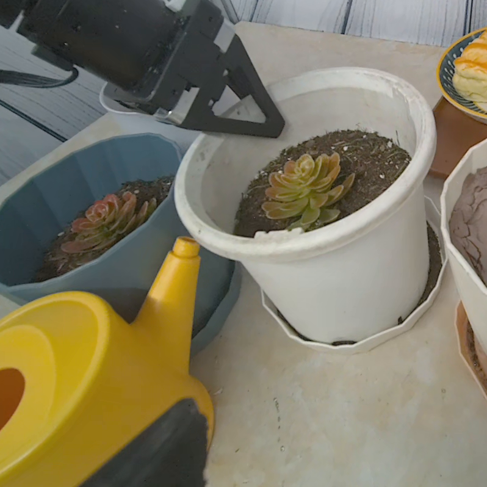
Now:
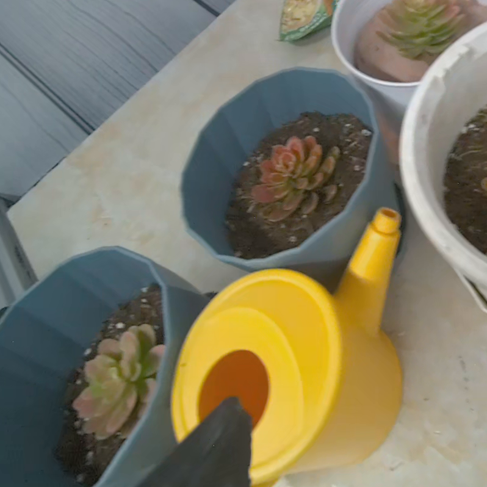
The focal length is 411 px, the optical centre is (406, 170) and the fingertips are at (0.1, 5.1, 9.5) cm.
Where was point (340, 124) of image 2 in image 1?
[161, 184]
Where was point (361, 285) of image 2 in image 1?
[157, 308]
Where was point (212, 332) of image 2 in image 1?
out of view
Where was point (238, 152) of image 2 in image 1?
[51, 223]
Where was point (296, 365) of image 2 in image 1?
[55, 368]
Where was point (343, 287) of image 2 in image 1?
[141, 315]
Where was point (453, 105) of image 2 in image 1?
[239, 153]
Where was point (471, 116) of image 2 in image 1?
[263, 165]
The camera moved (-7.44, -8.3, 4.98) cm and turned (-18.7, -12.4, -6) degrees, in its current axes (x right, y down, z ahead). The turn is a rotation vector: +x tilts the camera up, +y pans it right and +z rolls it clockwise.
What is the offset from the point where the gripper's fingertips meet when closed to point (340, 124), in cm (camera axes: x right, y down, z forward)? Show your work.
Same point in image 1: (161, 184)
Lens distortion: small
Without the rotation = (161, 184) rotated by (18.7, 12.4, 6) degrees = (268, 31)
Shift in y = 31 − 124 = -93 px
Pixels from centre = 31 − 170 = -139 px
Depth = (focal length × move down − pixels from centre × move ahead) ÷ shift = (411 × (-8.3) − (-139) × 4.98) ÷ (-93) = (-3411.3 − (-692.22)) ÷ (-93) = -2719.08 ÷ (-93) = 29.2 cm
Right of the camera ≈ -4.6 cm
Down from the camera ≈ -3.0 cm
Offset = (right, down, depth) − fingertips = (-4.6, -3.0, 29.2) − (0.1, 5.1, 9.5) = (-4.7, -8.1, 19.7) cm
If I closed now, would that point be between the fingertips? no
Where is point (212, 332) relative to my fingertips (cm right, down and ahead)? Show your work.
Same point in image 1: out of view, so can't triangulate
Estimated depth ≈ 21.8 cm
Right of the camera ≈ -10.3 cm
Down from the camera ≈ 8.0 cm
Offset = (right, down, depth) − fingertips = (-10.3, 8.0, 21.8) − (0.1, 5.1, 9.5) = (-10.4, 2.9, 12.3) cm
If I closed now, would that point be between the fingertips? no
